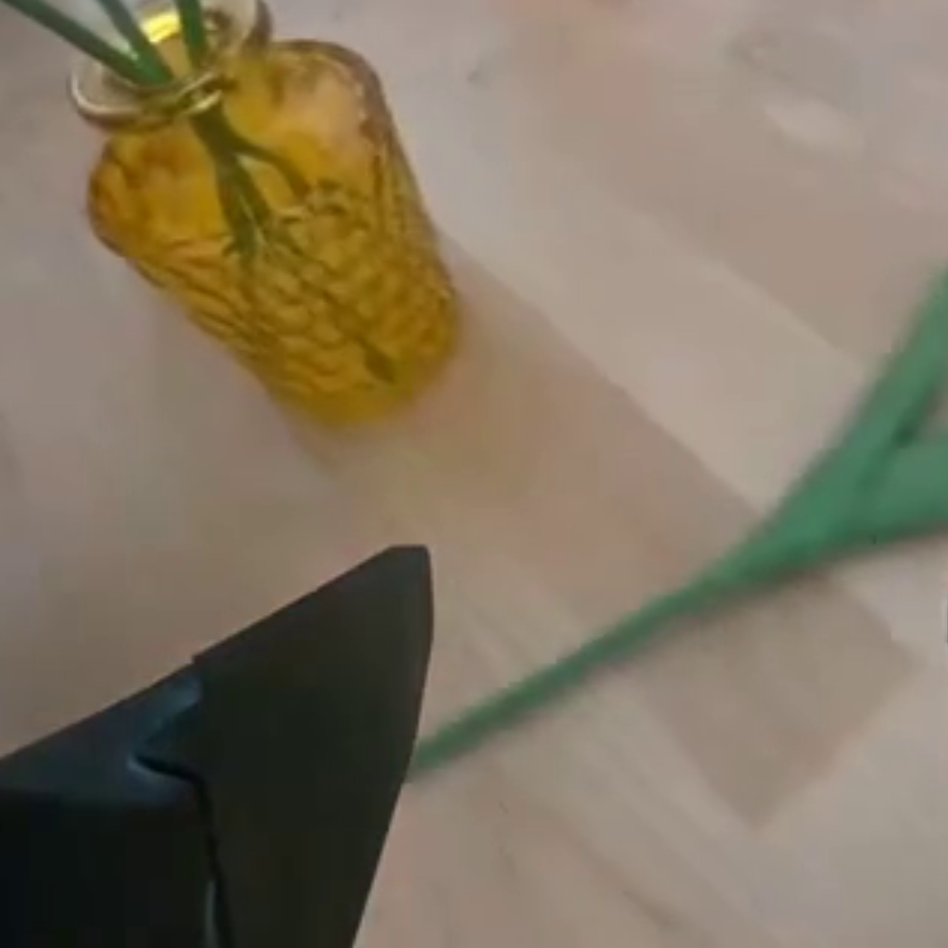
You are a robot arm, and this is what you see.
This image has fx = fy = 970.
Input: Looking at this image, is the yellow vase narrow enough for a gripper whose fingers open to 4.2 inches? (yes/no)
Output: Yes
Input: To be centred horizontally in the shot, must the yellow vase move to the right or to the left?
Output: Right
